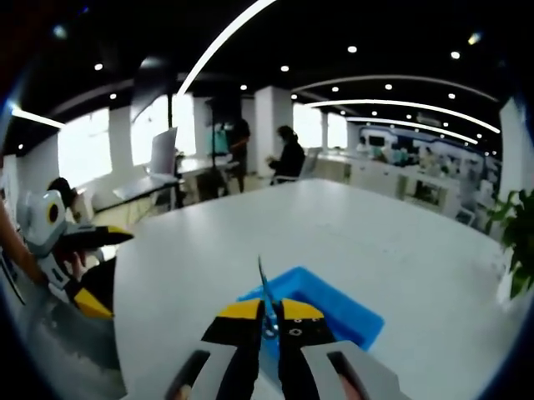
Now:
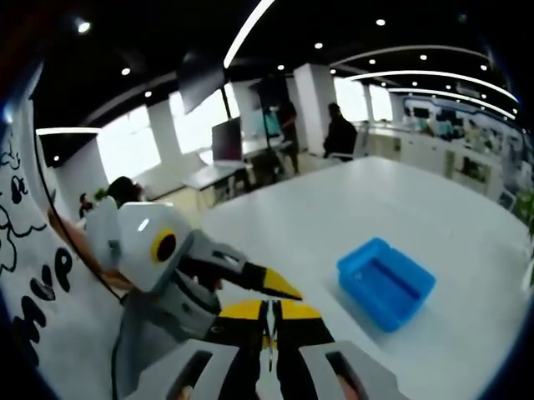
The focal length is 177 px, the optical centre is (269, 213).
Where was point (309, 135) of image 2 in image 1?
[259, 158]
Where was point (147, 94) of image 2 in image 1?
[112, 96]
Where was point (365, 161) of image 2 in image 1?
[309, 183]
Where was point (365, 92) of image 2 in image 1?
[323, 119]
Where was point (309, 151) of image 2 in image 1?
[258, 174]
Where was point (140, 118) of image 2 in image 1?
[101, 121]
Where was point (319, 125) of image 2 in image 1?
[271, 148]
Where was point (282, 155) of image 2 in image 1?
[227, 175]
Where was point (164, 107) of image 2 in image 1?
[125, 113]
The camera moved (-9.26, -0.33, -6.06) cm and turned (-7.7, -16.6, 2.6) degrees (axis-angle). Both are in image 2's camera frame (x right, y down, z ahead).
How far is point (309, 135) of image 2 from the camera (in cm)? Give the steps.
In image 1: (259, 158)
Lens distortion: too large to triangulate
Estimated depth ~ 390.1 cm
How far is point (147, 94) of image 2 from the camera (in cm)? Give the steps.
In image 1: (112, 96)
Lens distortion: too large to triangulate
Estimated depth ~ 254.9 cm
